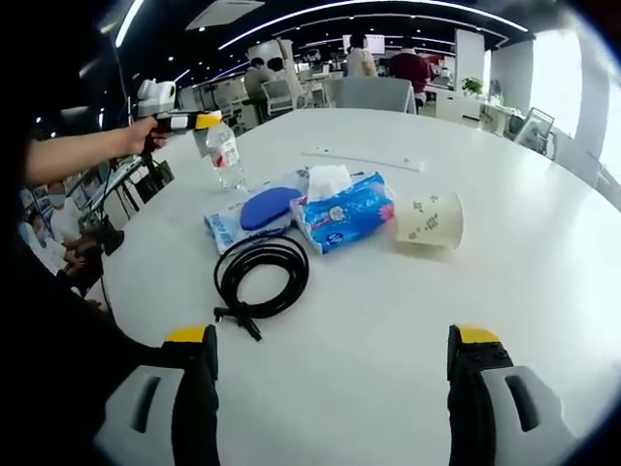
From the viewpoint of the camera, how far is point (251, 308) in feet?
0.676

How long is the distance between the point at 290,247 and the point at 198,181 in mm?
439

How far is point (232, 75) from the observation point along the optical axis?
12.105 feet

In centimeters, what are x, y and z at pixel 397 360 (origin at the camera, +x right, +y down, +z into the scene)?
(6.7, 11.8, 16.4)

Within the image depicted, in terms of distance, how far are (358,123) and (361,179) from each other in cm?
51.7

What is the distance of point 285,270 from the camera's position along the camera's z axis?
0.837 feet

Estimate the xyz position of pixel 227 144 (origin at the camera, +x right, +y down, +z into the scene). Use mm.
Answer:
(-199, -187, 347)

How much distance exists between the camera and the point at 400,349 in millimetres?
171

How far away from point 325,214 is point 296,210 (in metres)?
0.038

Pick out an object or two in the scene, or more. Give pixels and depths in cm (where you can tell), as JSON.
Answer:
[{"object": "desk", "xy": [505, 262]}, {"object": "tissue pack", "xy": [344, 211], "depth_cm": 27.1}, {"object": "coiled cable", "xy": [261, 274]}, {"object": "blue pouch", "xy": [254, 211], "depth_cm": 32.8}, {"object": "white strip", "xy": [362, 159], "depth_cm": 44.8}, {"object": "tipped paper cup", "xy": [429, 217], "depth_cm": 21.7}]

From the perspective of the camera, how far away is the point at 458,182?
0.358m

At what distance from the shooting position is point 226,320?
0.211m

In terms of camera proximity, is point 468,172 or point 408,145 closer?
point 468,172

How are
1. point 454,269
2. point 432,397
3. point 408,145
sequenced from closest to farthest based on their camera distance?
1. point 432,397
2. point 454,269
3. point 408,145

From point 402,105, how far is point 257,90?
2997mm

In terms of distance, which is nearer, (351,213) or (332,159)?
(351,213)

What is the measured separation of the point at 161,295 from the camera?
0.787ft

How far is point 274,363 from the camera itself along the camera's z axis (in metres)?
0.175
